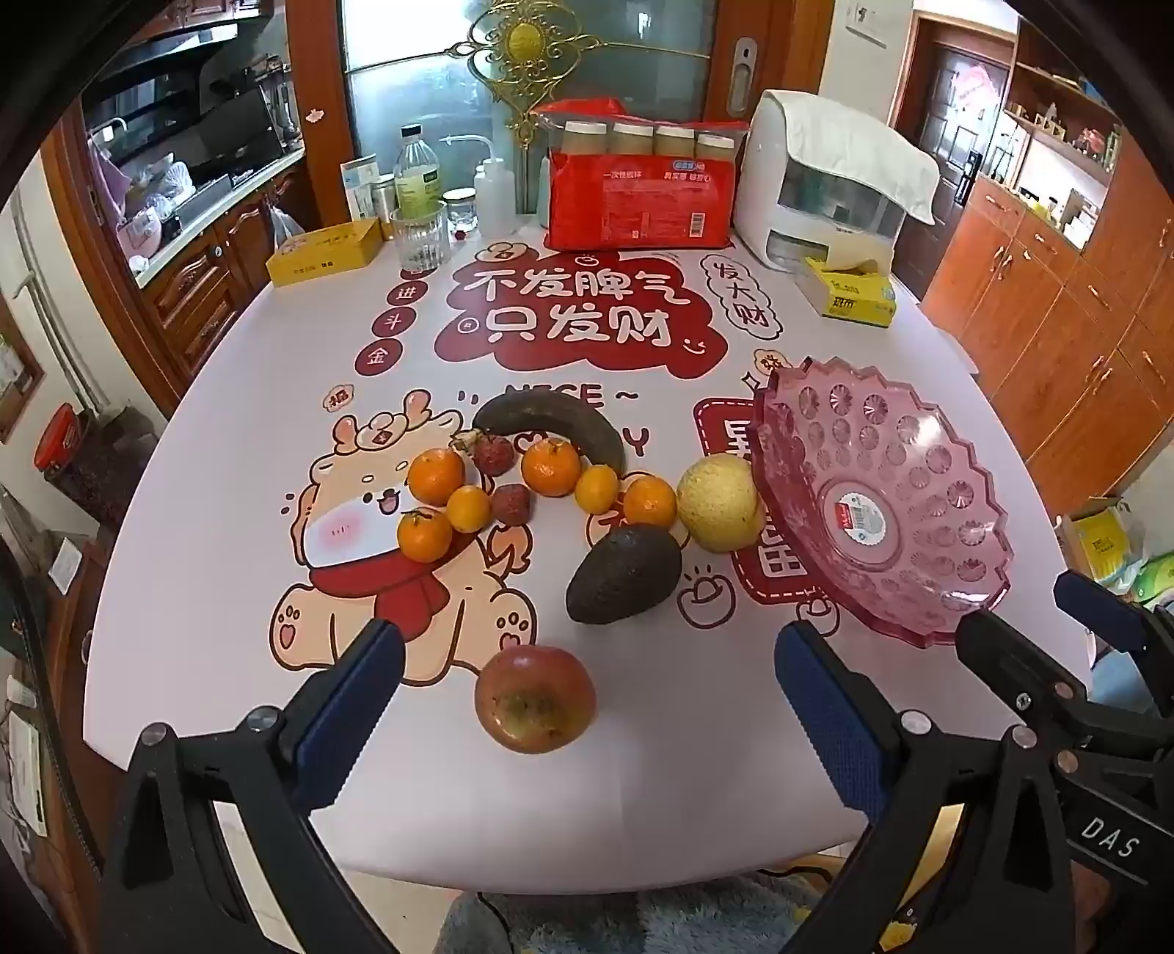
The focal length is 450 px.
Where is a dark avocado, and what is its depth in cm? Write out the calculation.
Pixel: (629, 571)
Edge pixels: (567, 589), (680, 553)
Span in the image = √((680 - 567)² + (589 - 553)²) = 119 px
Real span ≈ 7.7 cm
Depth = focal length · real span / span in the image = 450 · 7.7 / 119 = 29.1 cm
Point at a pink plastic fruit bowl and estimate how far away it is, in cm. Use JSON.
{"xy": [886, 508], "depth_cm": 35.7}
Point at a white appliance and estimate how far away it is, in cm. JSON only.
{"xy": [829, 187], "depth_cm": 46.5}
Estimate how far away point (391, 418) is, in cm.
39.3
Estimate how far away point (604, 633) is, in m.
0.296
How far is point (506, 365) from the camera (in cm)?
43.9
